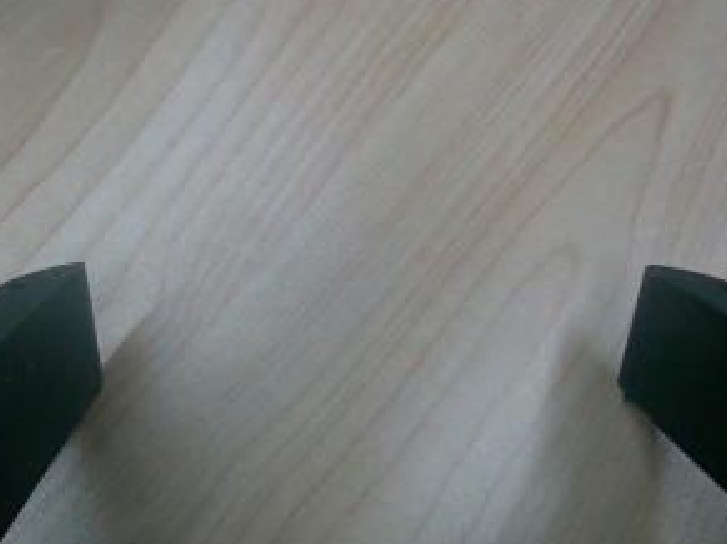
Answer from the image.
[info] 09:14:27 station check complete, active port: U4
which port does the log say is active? U4
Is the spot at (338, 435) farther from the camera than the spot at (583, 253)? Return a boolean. false
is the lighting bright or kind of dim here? kind of dim, with soft shadows
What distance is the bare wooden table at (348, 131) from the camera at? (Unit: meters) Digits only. 0.141
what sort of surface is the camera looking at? a light wood-grain surface
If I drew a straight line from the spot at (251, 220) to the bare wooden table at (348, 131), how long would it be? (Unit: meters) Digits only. 0.035
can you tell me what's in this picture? two dark gripper fingers poke in from the left and right over an empty, pale wood-grain surface.
